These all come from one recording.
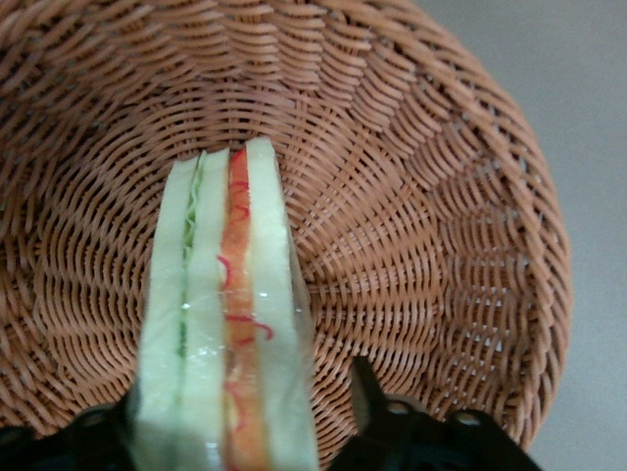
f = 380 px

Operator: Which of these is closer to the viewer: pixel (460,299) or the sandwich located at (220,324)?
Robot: the sandwich located at (220,324)
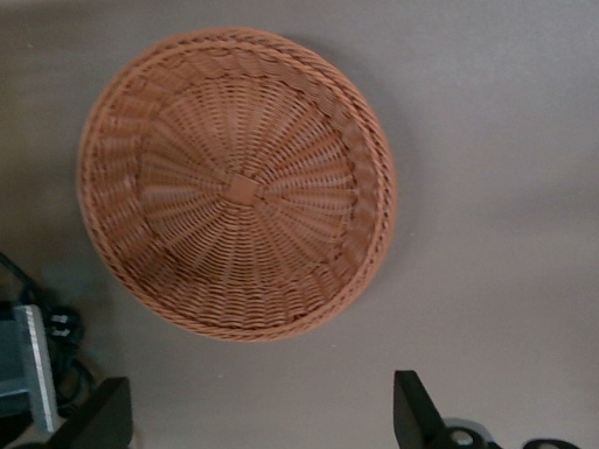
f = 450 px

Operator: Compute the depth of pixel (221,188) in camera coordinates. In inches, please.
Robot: 18.3in
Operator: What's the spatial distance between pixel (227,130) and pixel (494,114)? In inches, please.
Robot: 10.2in
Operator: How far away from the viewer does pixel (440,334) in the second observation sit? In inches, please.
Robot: 19.7in
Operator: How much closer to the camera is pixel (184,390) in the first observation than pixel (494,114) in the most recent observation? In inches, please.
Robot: 12.4in
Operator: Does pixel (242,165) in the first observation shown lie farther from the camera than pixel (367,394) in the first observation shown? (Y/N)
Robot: Y
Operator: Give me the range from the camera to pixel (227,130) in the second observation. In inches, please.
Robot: 17.4in
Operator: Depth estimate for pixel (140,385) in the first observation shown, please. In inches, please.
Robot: 4.5in
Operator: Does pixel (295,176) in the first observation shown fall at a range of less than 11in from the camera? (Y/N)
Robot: Y
